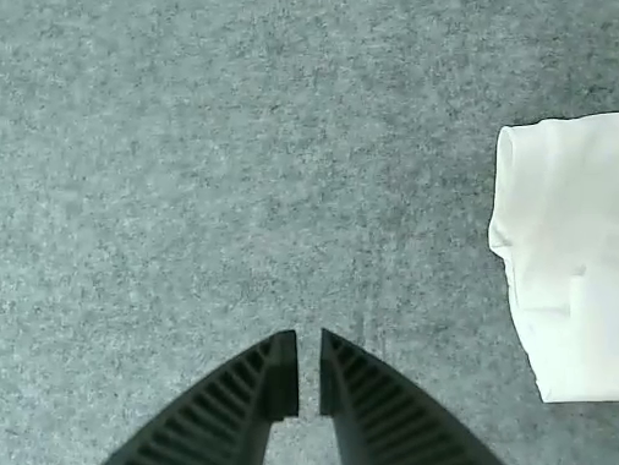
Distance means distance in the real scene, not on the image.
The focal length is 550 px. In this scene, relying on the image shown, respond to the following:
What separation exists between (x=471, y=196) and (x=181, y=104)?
18.4 cm

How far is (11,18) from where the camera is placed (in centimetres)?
39.0

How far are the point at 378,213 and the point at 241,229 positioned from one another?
0.081 m

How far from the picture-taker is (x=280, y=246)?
12.42 inches

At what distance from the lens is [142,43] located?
0.361 meters

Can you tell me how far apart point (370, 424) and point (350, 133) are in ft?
0.776

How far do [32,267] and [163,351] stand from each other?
0.106 m

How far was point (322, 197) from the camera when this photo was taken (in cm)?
31.4

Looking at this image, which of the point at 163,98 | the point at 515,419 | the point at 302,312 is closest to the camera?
the point at 515,419

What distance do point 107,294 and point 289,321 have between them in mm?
117

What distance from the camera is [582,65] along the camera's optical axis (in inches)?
11.46

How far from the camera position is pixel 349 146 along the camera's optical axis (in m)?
0.315

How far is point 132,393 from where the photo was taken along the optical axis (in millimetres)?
326

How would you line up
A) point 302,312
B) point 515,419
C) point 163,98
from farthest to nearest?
point 163,98 → point 302,312 → point 515,419

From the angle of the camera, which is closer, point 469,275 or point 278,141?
point 469,275

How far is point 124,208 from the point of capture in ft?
1.132

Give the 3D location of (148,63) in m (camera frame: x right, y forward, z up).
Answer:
(-0.101, 0.357, 0.107)

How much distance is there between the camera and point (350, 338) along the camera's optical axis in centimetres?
29.9

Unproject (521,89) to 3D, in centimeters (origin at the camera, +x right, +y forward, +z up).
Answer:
(11.4, 29.7, 7.6)

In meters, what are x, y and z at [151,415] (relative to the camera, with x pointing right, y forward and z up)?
(-0.092, 0.321, -0.107)

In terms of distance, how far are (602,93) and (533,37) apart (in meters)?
0.047

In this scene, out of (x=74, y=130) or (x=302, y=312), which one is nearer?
(x=302, y=312)

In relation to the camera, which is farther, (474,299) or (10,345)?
(10,345)
